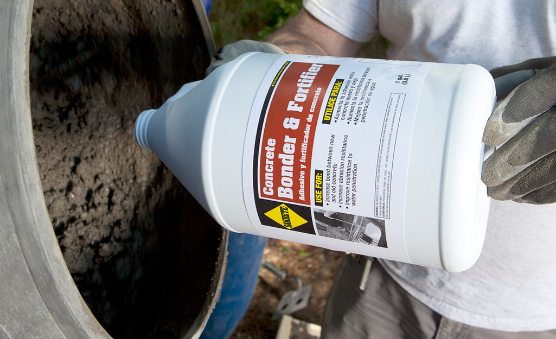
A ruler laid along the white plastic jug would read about 286 millimeters.
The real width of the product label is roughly 133 millimeters.
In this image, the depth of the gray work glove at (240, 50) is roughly 527 millimeters.
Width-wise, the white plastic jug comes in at 156 millimeters.
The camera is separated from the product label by 398 millimeters.
